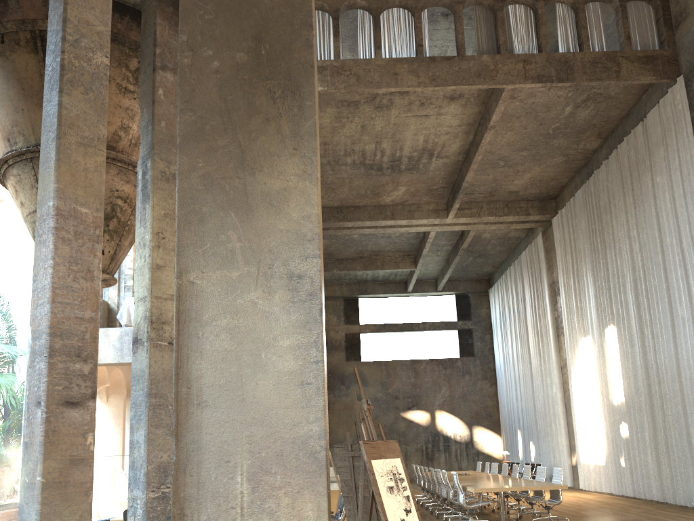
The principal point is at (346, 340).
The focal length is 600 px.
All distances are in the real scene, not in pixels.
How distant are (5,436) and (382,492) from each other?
48.3 metres

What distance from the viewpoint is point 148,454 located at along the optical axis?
5.29m

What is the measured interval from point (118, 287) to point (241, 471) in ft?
36.4

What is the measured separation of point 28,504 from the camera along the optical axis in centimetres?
349

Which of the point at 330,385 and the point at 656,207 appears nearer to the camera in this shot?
the point at 656,207

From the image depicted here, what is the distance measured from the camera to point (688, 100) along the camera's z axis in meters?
12.1

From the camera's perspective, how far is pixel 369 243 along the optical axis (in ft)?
75.9

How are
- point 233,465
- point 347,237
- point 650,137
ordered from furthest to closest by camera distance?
point 347,237
point 650,137
point 233,465

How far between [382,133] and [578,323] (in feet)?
26.4

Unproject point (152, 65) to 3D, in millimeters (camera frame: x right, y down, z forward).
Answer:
(-1960, -2771, 5993)

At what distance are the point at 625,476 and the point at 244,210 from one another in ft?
45.7

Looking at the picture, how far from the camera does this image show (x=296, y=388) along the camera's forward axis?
4295 millimetres

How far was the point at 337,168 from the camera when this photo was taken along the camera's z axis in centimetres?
1693

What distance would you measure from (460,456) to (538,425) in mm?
6414

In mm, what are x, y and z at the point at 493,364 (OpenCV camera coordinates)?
(6950, 1113, 28213)

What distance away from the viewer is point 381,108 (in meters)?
14.0

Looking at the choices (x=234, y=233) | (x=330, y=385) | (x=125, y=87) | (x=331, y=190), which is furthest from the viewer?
(x=330, y=385)

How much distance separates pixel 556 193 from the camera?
19196 millimetres

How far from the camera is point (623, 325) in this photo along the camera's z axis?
48.8ft

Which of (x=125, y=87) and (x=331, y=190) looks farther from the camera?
(x=331, y=190)

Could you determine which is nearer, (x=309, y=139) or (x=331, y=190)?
(x=309, y=139)

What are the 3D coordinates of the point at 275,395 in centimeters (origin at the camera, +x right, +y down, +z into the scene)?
(-51, 39, 429)

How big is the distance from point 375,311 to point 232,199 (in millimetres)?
53304
